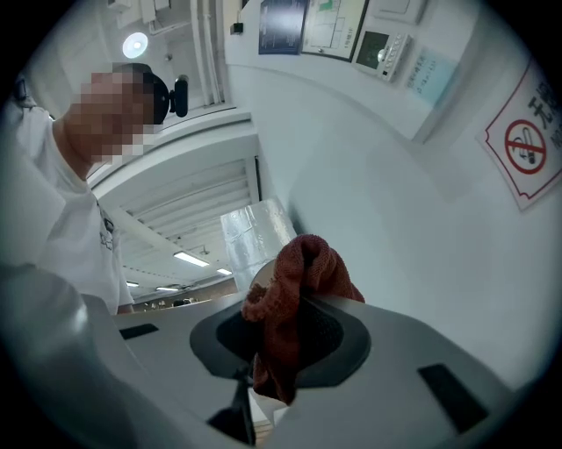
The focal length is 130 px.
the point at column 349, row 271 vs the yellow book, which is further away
No yellow book in this image

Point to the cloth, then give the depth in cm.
column 297, row 288, 8.7 centimetres

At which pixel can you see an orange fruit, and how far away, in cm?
No orange fruit in this image

